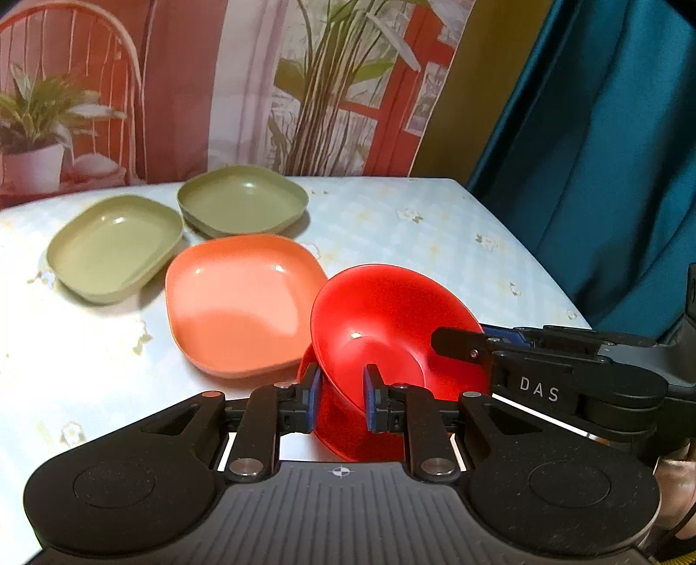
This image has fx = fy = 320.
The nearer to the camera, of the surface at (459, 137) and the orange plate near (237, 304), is the orange plate near (237, 304).
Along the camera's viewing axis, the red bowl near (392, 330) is 8.4 inches out.
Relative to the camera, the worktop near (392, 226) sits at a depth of 17.5 inches.
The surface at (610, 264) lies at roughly 15.0 inches from the camera.
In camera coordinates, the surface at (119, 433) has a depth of 2.4 inches.
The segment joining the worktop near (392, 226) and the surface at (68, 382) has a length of 16.7 inches.
